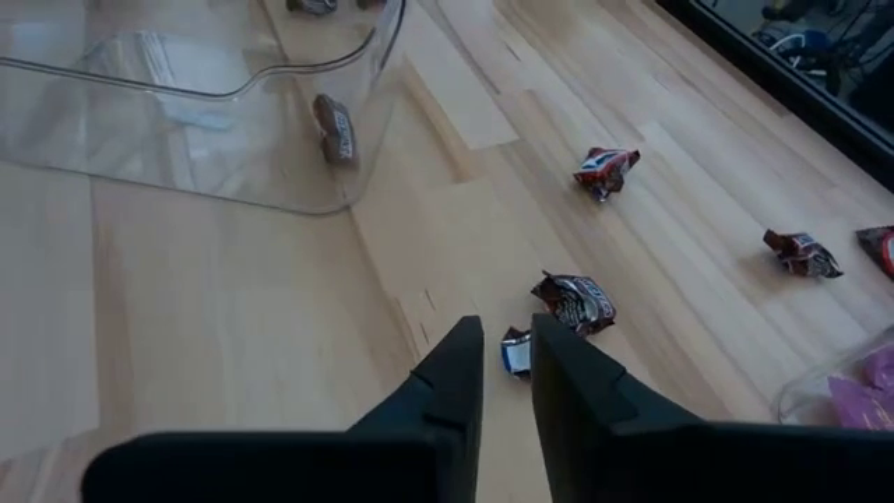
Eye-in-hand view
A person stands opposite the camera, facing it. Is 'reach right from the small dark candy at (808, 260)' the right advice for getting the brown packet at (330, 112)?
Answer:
Yes.
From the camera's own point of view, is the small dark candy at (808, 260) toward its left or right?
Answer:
Right.
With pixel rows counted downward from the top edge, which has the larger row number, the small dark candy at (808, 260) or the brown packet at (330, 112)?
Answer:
The small dark candy.
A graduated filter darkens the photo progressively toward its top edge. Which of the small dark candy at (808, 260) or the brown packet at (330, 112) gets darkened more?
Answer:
The brown packet.
